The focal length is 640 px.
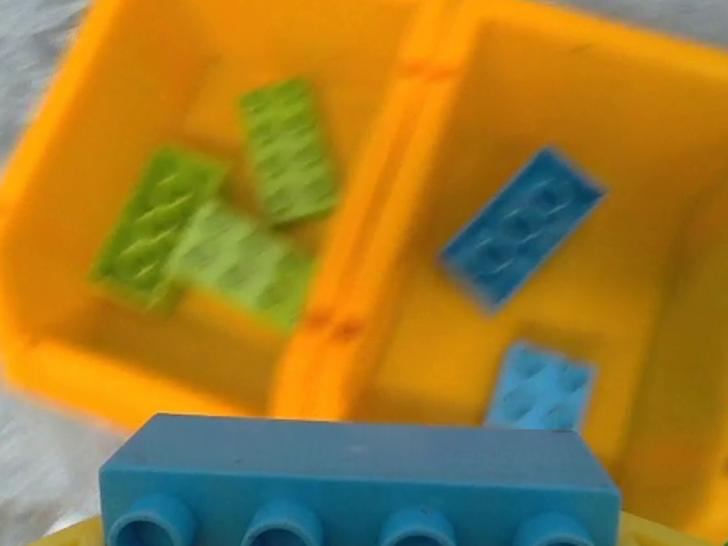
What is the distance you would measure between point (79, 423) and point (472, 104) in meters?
0.205

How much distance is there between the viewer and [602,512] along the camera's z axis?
0.070 m

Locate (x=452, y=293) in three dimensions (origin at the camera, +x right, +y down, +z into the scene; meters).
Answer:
(0.036, 0.009, 0.265)

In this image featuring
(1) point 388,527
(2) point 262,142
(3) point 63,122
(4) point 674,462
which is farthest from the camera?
(2) point 262,142

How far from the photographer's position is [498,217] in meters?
0.251

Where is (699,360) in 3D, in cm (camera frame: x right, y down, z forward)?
(10.6, 2.8, 20.4)

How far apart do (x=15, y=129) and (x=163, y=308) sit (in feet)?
0.412

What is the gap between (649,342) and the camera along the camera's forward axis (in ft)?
0.834

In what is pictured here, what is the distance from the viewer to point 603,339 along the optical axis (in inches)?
10.12

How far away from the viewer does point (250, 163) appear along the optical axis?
285 millimetres

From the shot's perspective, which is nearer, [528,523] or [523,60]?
[528,523]

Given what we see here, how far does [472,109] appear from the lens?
25.6 centimetres

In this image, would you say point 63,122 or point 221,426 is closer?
point 221,426

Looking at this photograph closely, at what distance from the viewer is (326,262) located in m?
0.193

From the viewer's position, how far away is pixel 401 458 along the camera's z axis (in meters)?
0.076

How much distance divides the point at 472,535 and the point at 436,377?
0.610ft

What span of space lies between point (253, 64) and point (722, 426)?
22.7 centimetres

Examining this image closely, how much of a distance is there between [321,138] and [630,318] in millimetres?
148

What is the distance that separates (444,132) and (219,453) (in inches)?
6.22

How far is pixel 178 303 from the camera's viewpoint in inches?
10.54

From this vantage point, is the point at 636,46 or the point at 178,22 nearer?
the point at 636,46

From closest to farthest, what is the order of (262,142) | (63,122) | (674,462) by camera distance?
(674,462) < (63,122) < (262,142)

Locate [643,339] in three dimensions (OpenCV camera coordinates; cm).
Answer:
(11.1, 2.7, 25.6)
